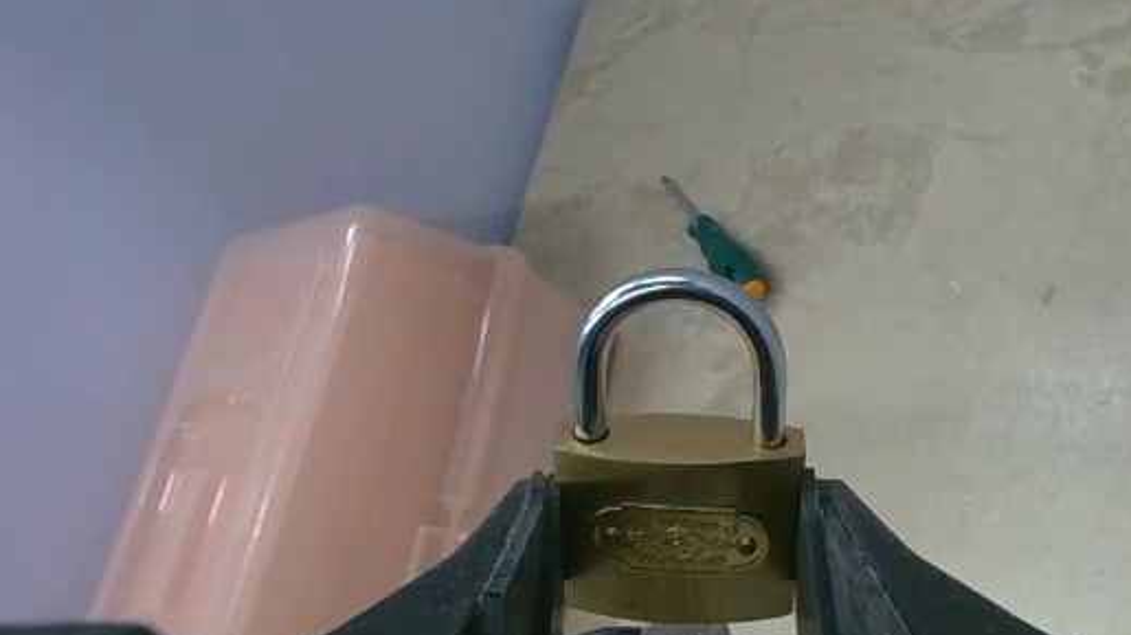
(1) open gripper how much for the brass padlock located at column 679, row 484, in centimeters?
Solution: 3.6 cm.
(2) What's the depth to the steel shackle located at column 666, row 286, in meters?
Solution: 0.130 m.
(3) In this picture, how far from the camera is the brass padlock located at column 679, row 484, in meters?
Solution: 0.134 m.
